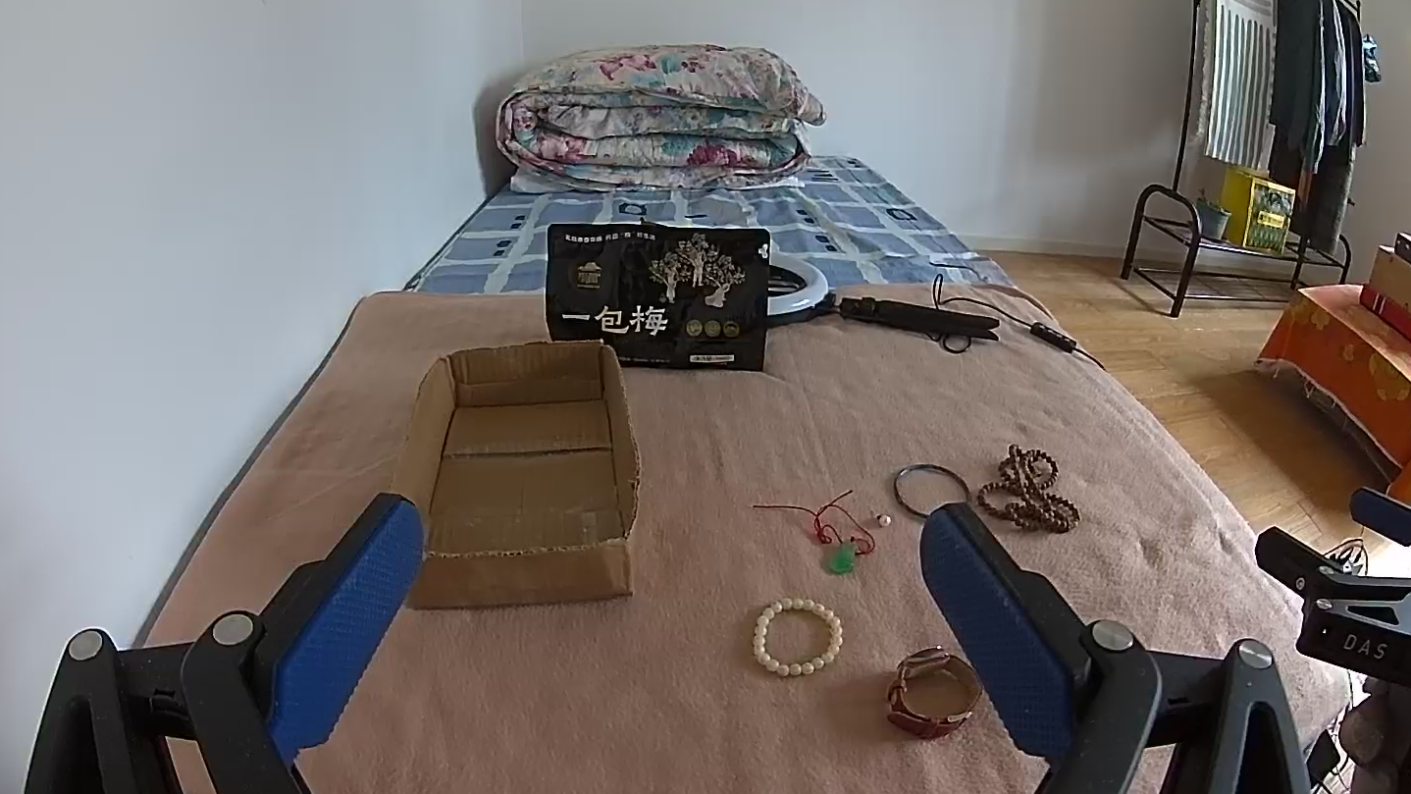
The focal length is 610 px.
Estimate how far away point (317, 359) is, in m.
0.649
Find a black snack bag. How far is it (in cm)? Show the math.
Location: (675, 298)
Opposite edges: (545, 287), (767, 301)
Span in pixels = sqrt((767 - 545)**2 + (301 - 287)**2) = 222 px
Physical span ~ 23.6 cm
Depth = focal length * physical span / span in pixels = 610 * 23.6 / 222 = 64.8 cm
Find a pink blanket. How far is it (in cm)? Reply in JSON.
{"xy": [512, 767], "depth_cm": 26.8}
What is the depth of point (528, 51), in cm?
165.9
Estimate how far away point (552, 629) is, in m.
0.360
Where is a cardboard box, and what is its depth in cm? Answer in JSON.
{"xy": [517, 462], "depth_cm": 50.5}
